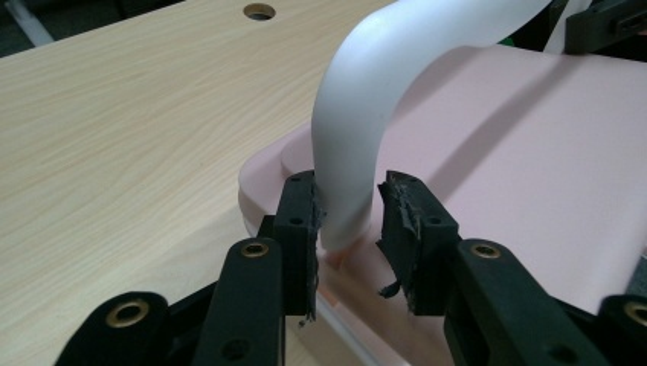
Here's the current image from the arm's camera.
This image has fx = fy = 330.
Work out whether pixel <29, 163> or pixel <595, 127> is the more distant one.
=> The more distant is pixel <29, 163>.
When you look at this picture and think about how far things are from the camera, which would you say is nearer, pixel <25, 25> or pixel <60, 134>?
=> The closer one is pixel <60, 134>.
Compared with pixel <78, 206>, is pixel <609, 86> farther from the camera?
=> nope
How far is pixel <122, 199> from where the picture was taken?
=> It's about 30.9 cm away.
